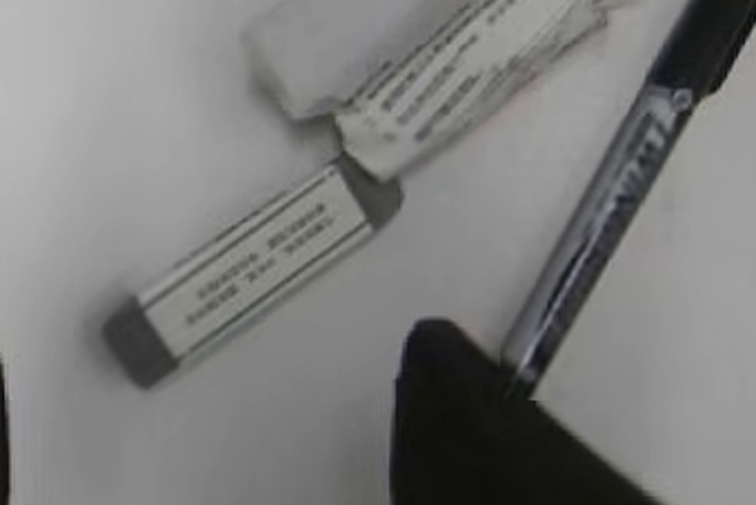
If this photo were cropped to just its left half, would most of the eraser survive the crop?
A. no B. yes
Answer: B. yes
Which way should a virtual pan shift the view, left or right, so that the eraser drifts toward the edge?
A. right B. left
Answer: A. right
